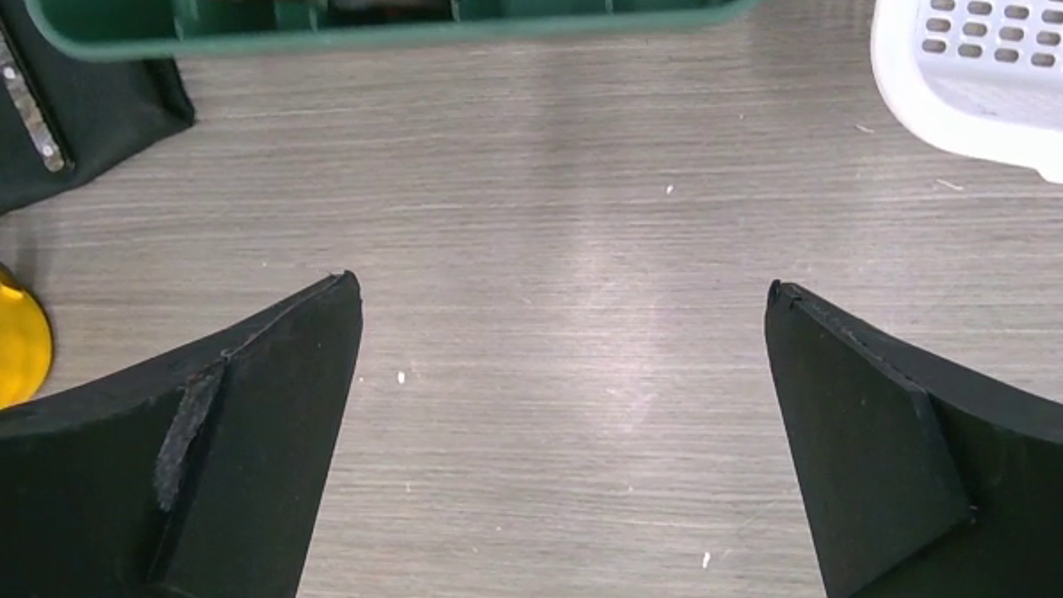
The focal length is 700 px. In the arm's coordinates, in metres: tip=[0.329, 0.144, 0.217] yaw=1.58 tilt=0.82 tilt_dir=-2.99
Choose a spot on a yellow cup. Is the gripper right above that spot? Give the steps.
Yellow cup: at (25, 331)
Where the gripper would land: (628, 226)
Offset right in the image ≈ -0.326 m
Offset up in the image ≈ -0.061 m
Image right, in the arm's axes = (cos(yaw), sin(yaw)) = (cos(1.58), sin(1.58)) = (-0.009, 1.000)
Image up, in the arm's axes = (-sin(yaw), cos(yaw)) = (-1.000, -0.009)
Move = offset right * image right + offset up * image up = -0.326 * (-0.009, 1.000) + (-0.061) * (-1.000, -0.009) = (0.064, -0.325) m
Goal = tip + move = (0.329, 0.144) + (0.064, -0.325) = (0.393, -0.181) m
Length of the move = sqrt(0.064^2 + (-0.325)^2) = 0.331 m
Lined up (within 0.02 m)? 0.331 >= 0.02, so no
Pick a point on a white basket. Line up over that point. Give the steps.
White basket: at (1006, 15)
Where the gripper would land: (628, 226)
Offset right in the image ≈ 0.169 m
Offset up in the image ≈ 0.098 m
Image right, in the arm's axes = (cos(yaw), sin(yaw)) = (cos(1.58), sin(1.58)) = (-0.009, 1.000)
Image up, in the arm's axes = (-sin(yaw), cos(yaw)) = (-1.000, -0.009)
Move = offset right * image right + offset up * image up = 0.169 * (-0.009, 1.000) + 0.098 * (-1.000, -0.009) = (-0.100, 0.168) m
Goal = tip + move = (0.329, 0.144) + (-0.100, 0.168) = (0.229, 0.312) m
Length of the move = sqrt((-0.100)^2 + 0.168^2) = 0.196 m
Lined up before the move (within 0.02 m)? 0.196 >= 0.02, so no
